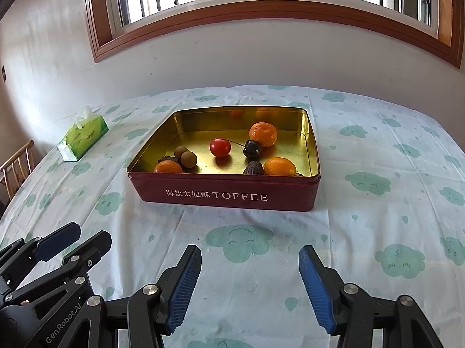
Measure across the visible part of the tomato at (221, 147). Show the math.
Actual size ≈ 3.1 cm
Edge pixels: (209, 147), (230, 147)
Apparent size = 230 - 209 = 21 px
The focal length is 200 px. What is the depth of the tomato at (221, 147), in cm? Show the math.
Depth = focal length * actual size / apparent size = 200 * 3.1 / 21 = 29.5 cm
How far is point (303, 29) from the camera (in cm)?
45.9
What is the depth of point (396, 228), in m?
0.199
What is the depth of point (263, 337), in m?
0.142
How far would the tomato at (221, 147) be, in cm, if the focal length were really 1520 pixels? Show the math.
Depth = focal length * actual size / apparent size = 1520 * 3.1 / 21 = 224.4 cm
